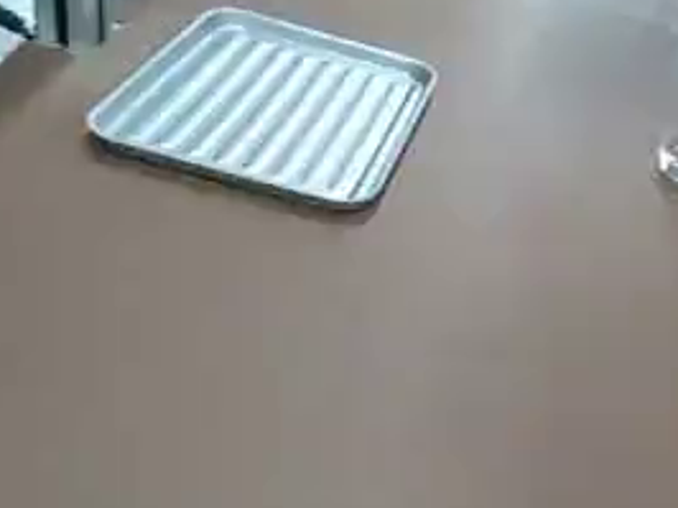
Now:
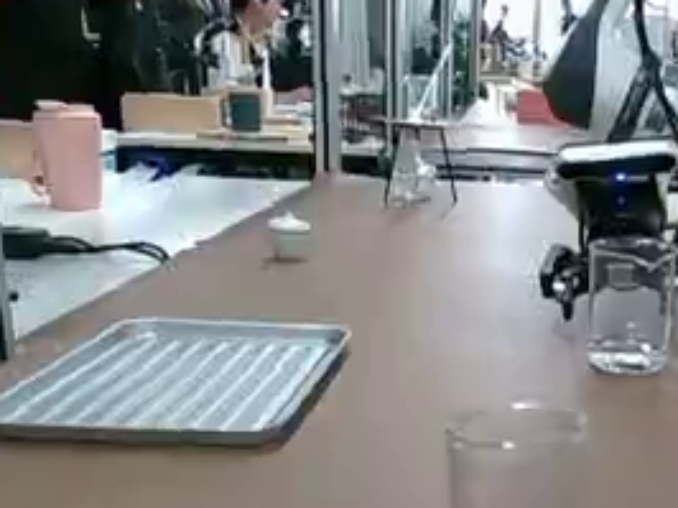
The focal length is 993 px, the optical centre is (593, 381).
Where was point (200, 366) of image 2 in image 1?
[288, 88]
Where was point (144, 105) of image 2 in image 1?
out of view
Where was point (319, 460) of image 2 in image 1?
[399, 244]
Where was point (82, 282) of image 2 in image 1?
out of view
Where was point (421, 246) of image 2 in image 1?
out of view
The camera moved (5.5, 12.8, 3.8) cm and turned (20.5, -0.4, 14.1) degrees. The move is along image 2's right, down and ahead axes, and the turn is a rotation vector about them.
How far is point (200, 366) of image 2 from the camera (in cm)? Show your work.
Match in image 1: (288, 88)
Lens distortion: small
With the camera's turn undone = (288, 88) rotated by (-20.5, 0.4, -14.1) degrees = (286, 528)
Parallax in y = 528 - 366 = 162 px
Pixels from centre = 528 - 381 = 147 px
Depth = (focal length * move down - pixels from centre * move ahead) / parallax = (993 * 12.8 - 147 * 3.8) / 162 = (12710.4 - 558.6) / 162 = 12151.8 / 162 = 75.0 cm
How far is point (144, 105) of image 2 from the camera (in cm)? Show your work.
Match in image 1: out of view, so can't triangulate
Estimated depth: about 252.3 cm
